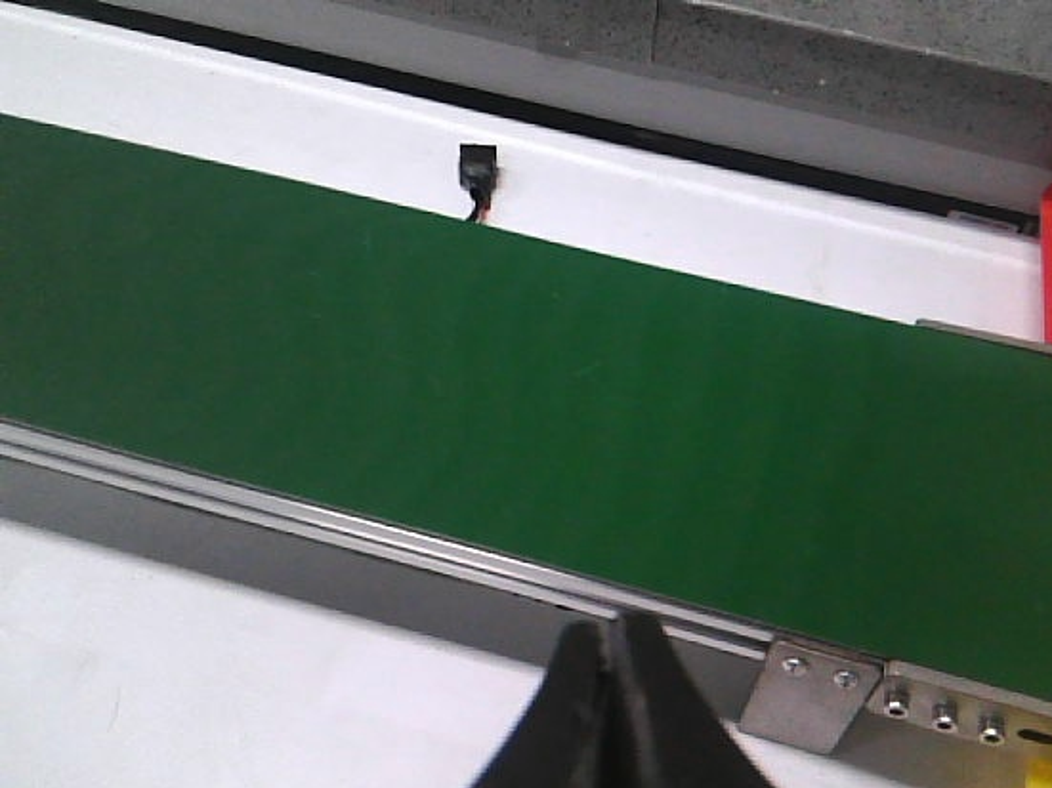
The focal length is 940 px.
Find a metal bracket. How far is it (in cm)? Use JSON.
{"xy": [812, 691], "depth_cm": 29.8}
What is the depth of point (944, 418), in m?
0.341
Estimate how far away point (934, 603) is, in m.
0.294
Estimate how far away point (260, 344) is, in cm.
34.2
